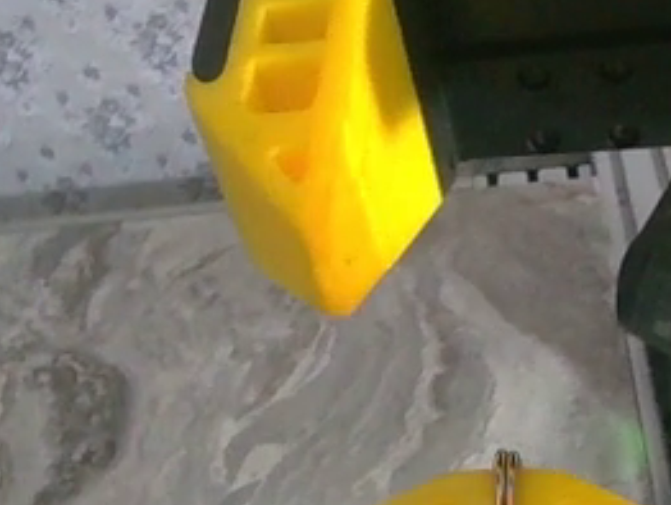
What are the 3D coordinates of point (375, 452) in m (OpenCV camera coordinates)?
(0.022, 0.105, 0.545)

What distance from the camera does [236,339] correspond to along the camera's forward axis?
0.635 metres

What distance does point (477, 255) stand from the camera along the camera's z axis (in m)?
0.648

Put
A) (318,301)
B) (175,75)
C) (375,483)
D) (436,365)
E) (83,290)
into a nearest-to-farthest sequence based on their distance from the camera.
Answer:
(318,301), (375,483), (436,365), (83,290), (175,75)

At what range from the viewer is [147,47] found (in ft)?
2.508

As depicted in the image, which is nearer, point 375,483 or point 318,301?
point 318,301

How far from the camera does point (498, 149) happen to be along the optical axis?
0.198m

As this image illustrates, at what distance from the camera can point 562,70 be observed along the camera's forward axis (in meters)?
0.183

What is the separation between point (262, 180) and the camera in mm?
132

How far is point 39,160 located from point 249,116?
0.739 metres

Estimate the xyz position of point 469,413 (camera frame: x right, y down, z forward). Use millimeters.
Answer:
(73, 87, 549)

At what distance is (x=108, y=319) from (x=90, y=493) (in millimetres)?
140

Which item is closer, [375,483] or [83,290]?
[375,483]

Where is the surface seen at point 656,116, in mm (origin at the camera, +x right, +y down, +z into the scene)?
(61, -26, 184)

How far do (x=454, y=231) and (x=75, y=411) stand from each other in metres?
0.256

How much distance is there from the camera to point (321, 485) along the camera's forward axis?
0.535 meters

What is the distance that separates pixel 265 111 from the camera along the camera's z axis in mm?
145

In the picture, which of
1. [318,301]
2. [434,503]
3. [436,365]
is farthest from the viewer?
[436,365]

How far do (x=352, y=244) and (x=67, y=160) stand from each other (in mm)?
740

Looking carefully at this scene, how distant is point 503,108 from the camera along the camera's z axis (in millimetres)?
192

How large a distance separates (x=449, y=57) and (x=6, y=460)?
1.571 feet

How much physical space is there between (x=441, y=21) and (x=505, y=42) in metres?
0.013
